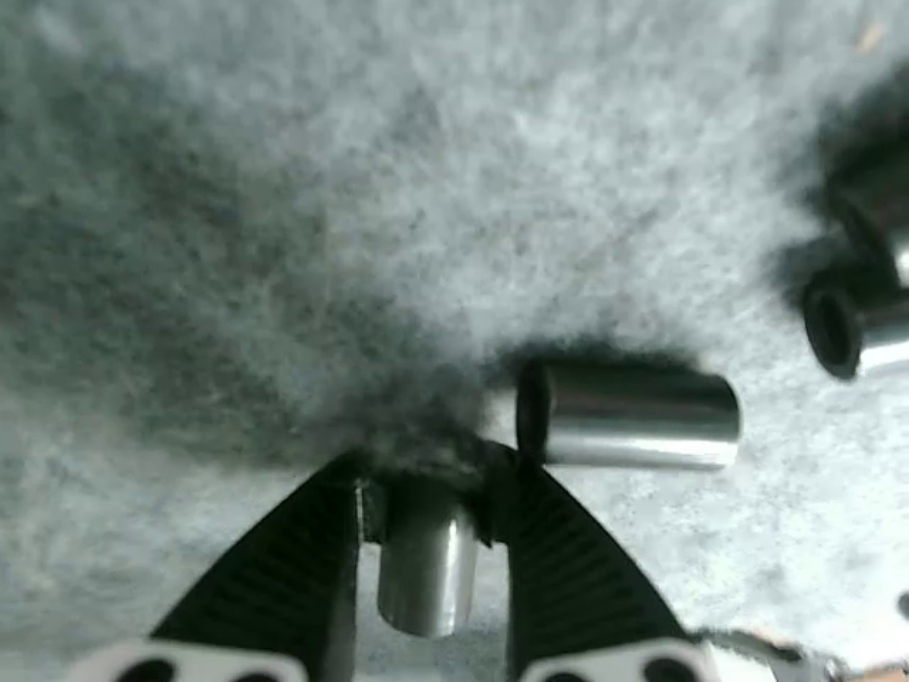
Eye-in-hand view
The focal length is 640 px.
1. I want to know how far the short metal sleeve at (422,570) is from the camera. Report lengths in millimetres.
110
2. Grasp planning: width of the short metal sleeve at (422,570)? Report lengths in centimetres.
1.7
